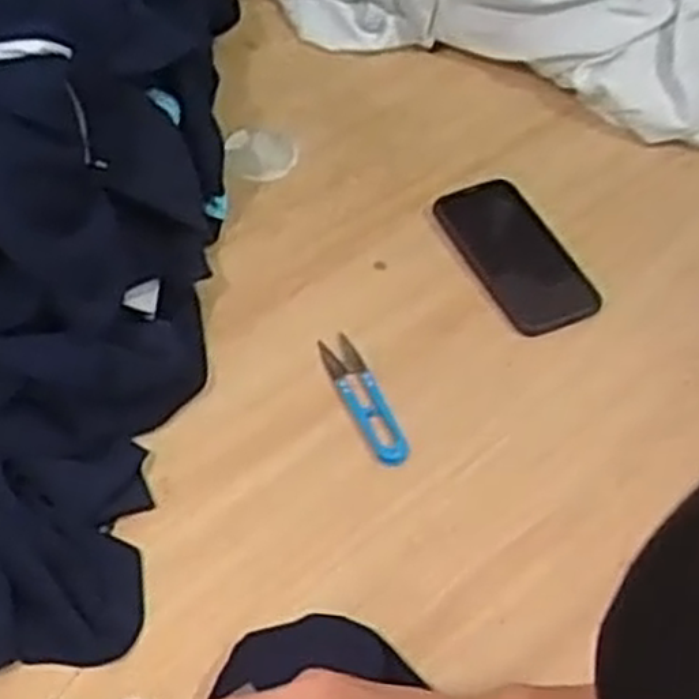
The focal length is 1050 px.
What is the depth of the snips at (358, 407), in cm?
76.1
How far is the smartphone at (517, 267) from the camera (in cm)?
84.4
